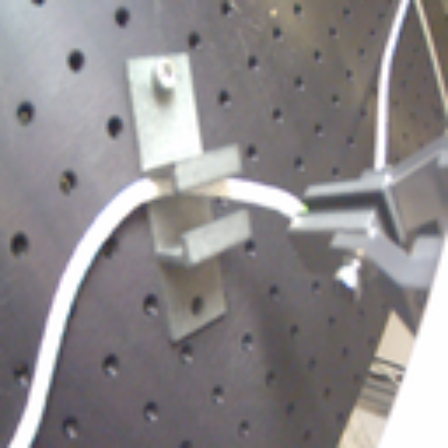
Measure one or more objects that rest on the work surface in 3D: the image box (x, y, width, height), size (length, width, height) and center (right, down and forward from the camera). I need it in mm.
1. metal bracket: [130, 56, 122, 287]; [87, 29, 29]; [-12, -9, 140] mm

